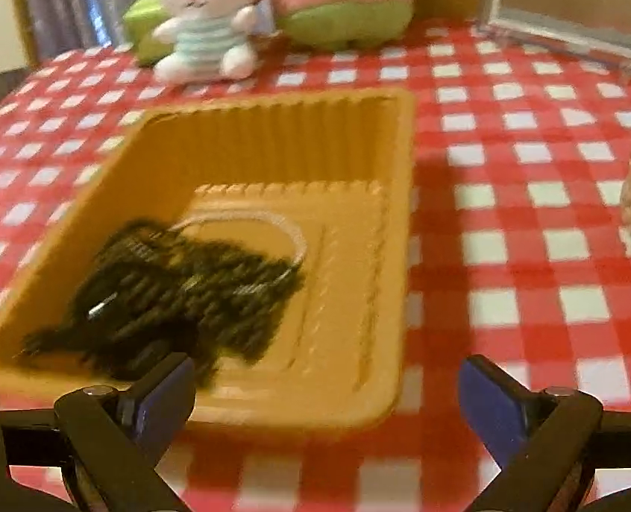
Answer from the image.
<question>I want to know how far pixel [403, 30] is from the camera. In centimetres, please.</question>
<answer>About 62.0 centimetres.</answer>
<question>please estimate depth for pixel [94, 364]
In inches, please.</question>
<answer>About 10.5 inches.</answer>
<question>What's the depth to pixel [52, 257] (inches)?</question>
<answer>About 11.5 inches.</answer>
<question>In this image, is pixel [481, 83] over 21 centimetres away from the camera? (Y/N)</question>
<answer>Y.</answer>
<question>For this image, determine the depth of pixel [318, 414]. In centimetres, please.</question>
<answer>About 18.9 centimetres.</answer>
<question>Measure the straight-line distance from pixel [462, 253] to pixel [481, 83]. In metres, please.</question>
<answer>About 0.245 metres.</answer>
